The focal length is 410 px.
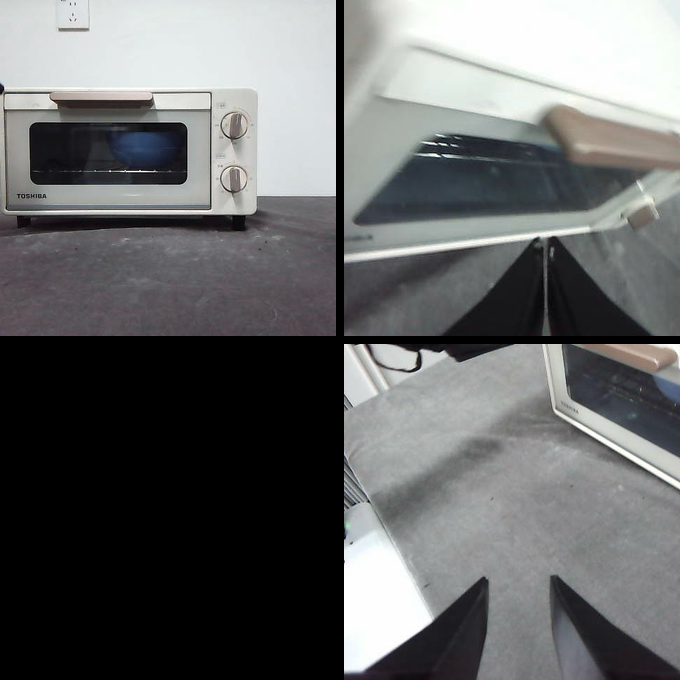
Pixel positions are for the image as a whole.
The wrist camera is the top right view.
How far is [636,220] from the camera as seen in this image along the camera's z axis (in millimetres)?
419

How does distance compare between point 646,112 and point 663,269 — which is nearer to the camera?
point 646,112

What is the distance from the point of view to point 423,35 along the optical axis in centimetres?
12.5

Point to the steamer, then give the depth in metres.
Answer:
(521, 50), 0.155 metres

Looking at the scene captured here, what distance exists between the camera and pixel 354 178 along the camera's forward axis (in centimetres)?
18.5

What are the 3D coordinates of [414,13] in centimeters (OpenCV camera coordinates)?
(-2.9, -4.6, 12.4)

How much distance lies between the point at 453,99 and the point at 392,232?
0.422 ft

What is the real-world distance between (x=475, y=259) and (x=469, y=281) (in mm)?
21

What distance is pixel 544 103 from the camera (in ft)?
0.584

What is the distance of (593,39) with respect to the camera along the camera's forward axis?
0.707 ft

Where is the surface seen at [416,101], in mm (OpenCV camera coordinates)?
(-34, -23, 149)

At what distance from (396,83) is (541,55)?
5.9 cm

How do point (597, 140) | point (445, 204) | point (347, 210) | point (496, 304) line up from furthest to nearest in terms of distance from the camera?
1. point (445, 204)
2. point (347, 210)
3. point (597, 140)
4. point (496, 304)

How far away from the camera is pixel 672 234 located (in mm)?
615

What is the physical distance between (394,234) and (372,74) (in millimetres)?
149

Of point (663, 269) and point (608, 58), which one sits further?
point (663, 269)

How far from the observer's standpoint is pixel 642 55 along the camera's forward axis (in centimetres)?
26.2

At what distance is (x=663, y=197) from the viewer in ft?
1.368
